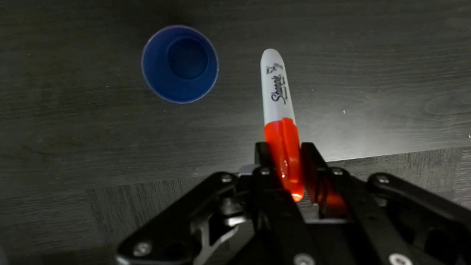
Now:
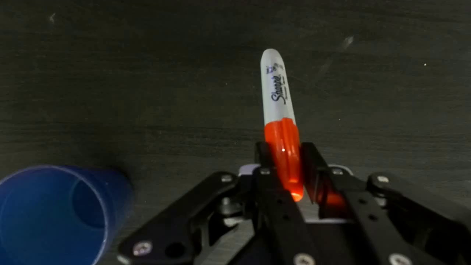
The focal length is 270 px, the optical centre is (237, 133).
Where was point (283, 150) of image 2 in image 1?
moved
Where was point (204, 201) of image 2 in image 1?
on the gripper
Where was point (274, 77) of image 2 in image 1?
moved
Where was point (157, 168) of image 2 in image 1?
[221, 33]
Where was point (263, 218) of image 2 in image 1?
on the gripper
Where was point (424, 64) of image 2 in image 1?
out of view
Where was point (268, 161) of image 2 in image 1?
on the gripper
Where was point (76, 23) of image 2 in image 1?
out of view
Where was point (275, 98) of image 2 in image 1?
moved
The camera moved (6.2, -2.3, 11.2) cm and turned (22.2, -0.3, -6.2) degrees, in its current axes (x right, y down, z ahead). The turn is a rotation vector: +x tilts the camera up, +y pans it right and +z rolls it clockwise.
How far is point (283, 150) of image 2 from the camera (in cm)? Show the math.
Match in image 1: it moved, so can't triangulate
Depth ≈ 16.2 cm
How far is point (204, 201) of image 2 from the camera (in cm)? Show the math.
Match in image 1: it moves with the camera, so can't triangulate
Depth ≈ 10.4 cm
